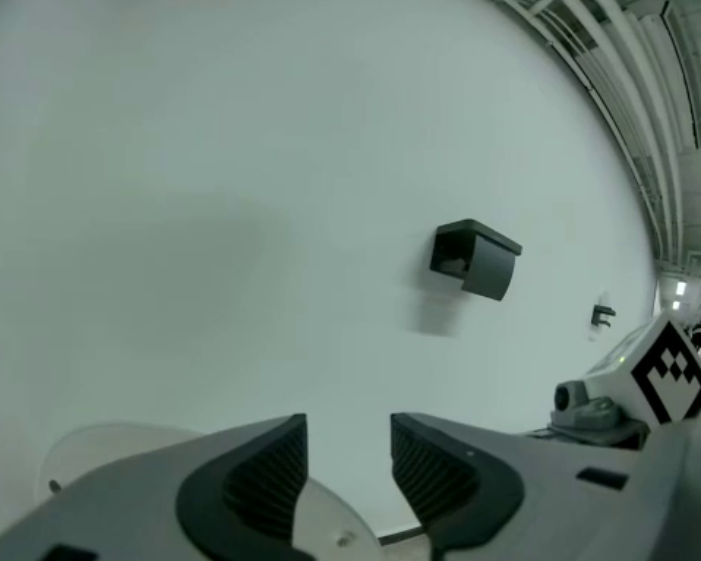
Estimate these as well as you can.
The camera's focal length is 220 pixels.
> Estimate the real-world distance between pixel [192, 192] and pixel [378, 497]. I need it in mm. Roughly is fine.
896 mm
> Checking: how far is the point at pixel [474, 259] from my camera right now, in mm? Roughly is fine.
388 mm
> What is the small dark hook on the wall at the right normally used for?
Hanging things up
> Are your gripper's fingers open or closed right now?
Open, with nothing between them
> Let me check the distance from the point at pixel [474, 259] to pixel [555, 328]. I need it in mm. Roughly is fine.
646 mm
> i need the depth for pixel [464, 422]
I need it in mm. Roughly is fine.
537 mm
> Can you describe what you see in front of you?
My open two-fingered gripper is in front of a plain pale wall with a dark toilet paper holder and a small hook on it, with part of a white toilet seat or lid below and a camera-like device beside a black-and-white patterned marker at the right.
